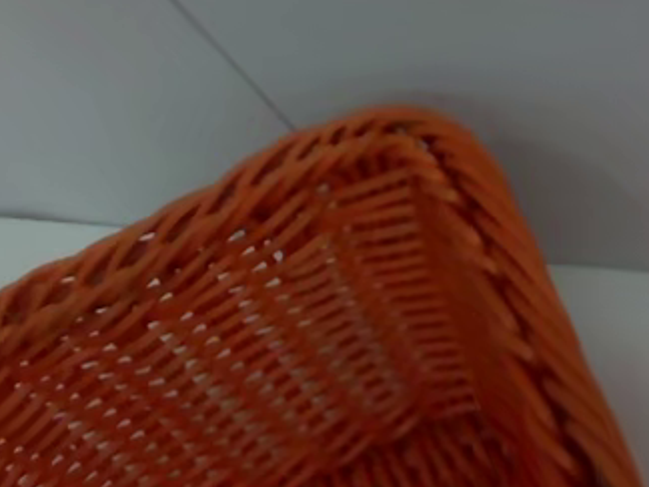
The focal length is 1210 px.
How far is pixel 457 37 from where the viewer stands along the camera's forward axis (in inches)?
10.48

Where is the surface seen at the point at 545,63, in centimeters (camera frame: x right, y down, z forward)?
(4.8, -3.9, 26.3)

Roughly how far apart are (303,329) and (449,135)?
7.6cm

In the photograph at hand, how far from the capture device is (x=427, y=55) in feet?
0.91

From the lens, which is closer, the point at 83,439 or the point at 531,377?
the point at 531,377

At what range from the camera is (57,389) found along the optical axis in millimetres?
327

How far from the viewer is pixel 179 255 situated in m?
0.30

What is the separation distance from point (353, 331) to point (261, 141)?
0.218 ft

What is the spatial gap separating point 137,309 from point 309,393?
0.05 meters

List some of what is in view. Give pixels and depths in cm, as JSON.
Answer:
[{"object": "basket", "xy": [305, 445], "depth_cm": 33.9}]

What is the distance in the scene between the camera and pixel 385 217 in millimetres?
290

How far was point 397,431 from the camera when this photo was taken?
33.3cm

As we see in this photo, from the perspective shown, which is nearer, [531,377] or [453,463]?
[531,377]

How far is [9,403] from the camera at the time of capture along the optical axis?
0.33 metres

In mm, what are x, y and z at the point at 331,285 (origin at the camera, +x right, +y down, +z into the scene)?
(2, 11, 309)

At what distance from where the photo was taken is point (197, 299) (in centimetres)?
31.1

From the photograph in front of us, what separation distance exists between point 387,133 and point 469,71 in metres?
0.02
